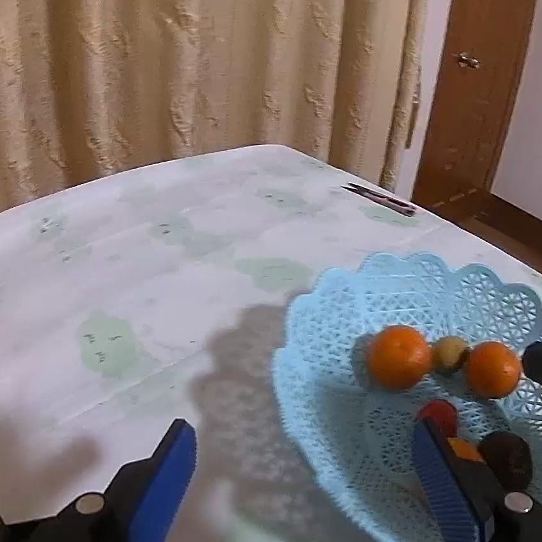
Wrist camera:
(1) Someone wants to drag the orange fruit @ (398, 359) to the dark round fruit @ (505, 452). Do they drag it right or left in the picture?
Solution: Right.
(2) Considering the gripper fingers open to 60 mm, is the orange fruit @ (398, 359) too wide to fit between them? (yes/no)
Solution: No.
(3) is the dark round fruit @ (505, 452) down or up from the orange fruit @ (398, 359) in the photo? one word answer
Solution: Down.
